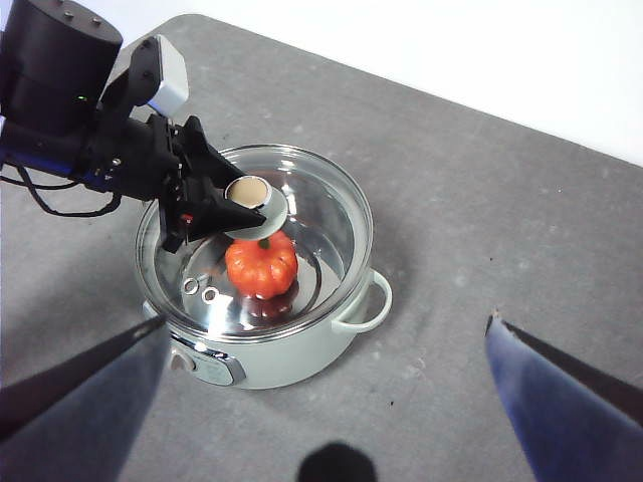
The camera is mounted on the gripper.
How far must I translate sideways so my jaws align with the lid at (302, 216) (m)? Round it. Left: 0.03 meters
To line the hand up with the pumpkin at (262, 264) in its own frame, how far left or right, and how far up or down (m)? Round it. Left: 0.07 meters, then down: 0.13 meters
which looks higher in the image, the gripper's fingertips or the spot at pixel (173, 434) The gripper's fingertips
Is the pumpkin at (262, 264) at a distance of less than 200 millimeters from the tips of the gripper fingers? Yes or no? No
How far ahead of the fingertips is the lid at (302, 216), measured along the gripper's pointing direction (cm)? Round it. 41 centimeters
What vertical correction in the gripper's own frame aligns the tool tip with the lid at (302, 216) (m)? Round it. Down: 0.10 meters
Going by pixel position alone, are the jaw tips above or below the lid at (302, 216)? Below
